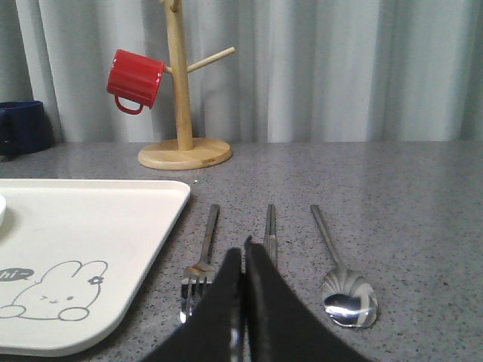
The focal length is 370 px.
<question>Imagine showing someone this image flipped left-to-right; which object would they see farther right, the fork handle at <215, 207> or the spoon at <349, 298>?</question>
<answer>The fork handle.</answer>
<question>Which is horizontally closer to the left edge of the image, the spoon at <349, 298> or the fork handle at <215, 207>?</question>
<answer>The fork handle.</answer>
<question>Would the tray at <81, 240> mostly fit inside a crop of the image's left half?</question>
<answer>Yes.</answer>
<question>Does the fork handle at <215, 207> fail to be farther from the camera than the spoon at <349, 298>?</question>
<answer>No.</answer>
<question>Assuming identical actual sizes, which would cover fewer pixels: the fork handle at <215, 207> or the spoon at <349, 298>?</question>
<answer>The fork handle.</answer>
